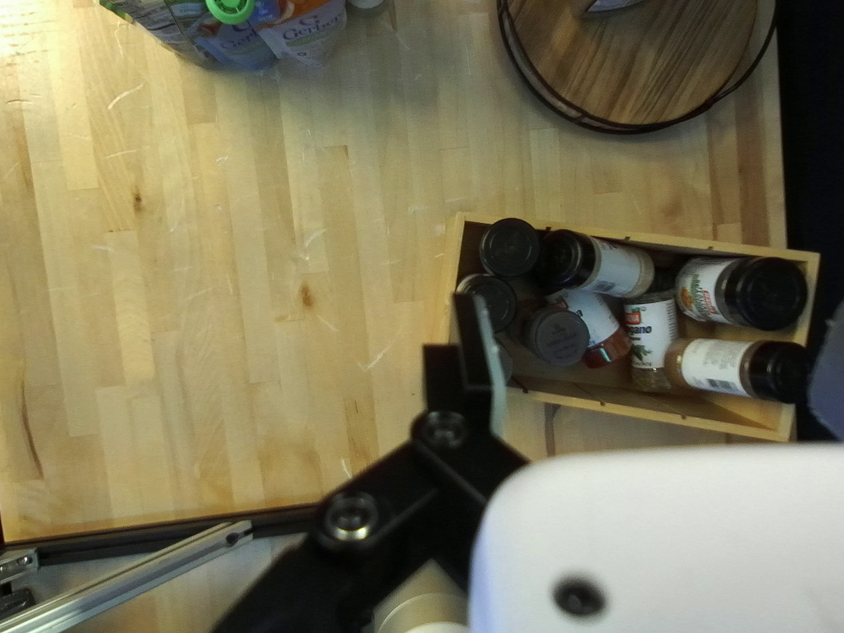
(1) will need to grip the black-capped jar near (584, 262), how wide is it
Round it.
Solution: Close to 0.04 m.
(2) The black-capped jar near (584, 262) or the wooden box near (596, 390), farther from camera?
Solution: It's the wooden box.
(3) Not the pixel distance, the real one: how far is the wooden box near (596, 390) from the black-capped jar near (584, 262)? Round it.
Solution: Best guess: 0.14 m.
